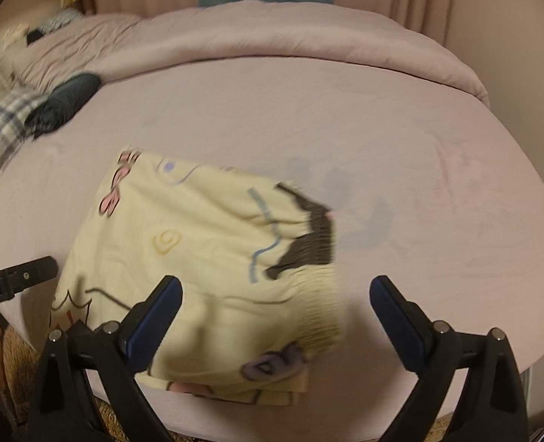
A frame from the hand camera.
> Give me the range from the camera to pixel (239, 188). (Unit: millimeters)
around 186 millimeters
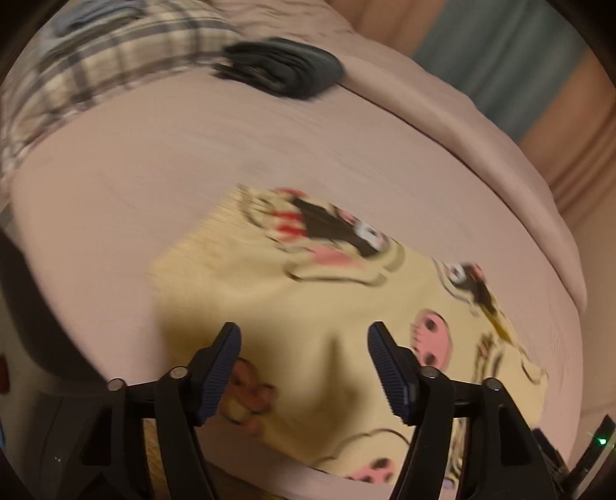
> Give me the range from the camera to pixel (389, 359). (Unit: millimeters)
around 82 millimeters
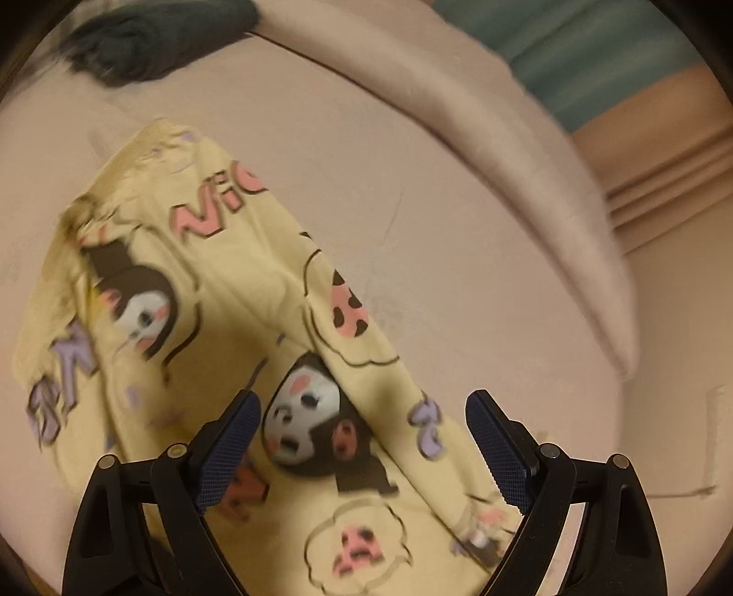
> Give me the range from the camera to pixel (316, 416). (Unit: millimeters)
around 171 millimeters
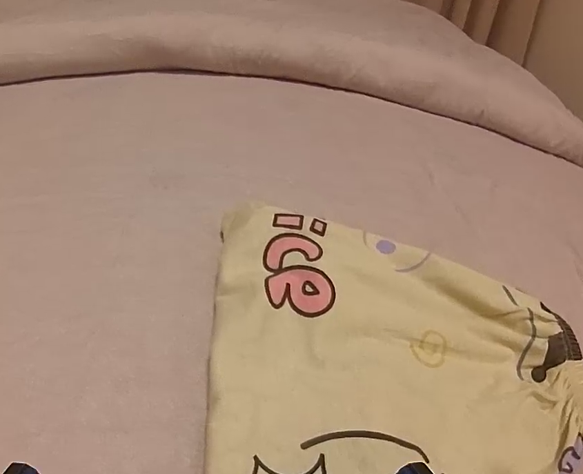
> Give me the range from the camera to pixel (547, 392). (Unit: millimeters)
around 234 millimeters
